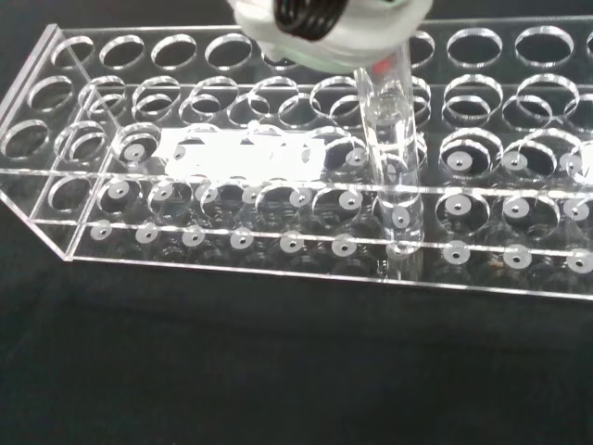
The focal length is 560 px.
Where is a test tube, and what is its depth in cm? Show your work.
Pixel: (384, 83)
Endpoints: (369, 150), (415, 145)
Size in the image = sqrt((415 - 369)**2 + (150 - 145)**2) = 46 px
Physical size ~ 1.5 cm
Depth = focal length * physical size / size in the image = 560 * 1.5 / 46 = 18.3 cm
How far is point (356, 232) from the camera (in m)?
0.23
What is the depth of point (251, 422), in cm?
21.6
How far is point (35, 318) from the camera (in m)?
0.26
